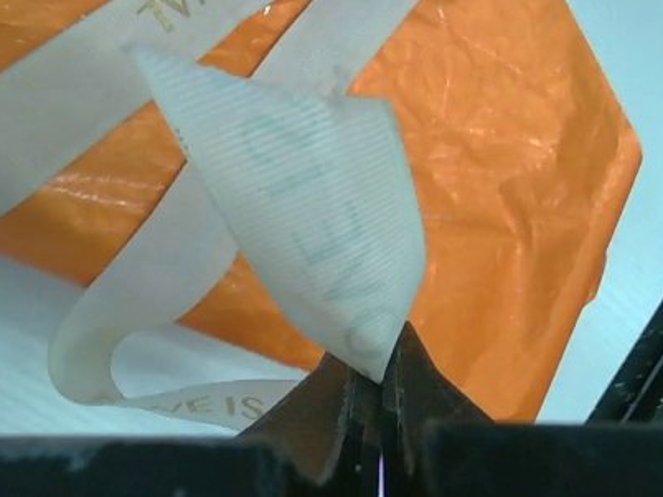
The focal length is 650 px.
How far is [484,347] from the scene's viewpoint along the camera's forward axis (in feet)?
0.78

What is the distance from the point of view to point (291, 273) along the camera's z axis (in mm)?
98

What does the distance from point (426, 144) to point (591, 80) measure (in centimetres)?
6.4

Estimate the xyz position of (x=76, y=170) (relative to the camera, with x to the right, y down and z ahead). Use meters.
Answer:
(-0.066, -0.020, 0.175)

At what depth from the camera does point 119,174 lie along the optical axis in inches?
7.02

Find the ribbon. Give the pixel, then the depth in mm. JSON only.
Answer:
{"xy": [296, 174], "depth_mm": 90}

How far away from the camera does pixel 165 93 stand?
0.09 m

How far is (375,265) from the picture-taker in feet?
0.33

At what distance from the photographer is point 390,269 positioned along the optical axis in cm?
10.2

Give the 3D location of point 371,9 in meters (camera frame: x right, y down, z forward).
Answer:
(0.013, -0.073, 0.198)

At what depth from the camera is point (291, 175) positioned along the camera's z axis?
90 millimetres

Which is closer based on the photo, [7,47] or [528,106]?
[7,47]

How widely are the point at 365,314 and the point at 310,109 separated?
33 millimetres

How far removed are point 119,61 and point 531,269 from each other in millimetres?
153

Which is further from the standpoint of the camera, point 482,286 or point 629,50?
point 629,50

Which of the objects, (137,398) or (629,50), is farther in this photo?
(629,50)

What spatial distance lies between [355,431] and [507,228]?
0.530 feet

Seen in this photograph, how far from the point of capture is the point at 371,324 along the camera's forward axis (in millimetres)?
103
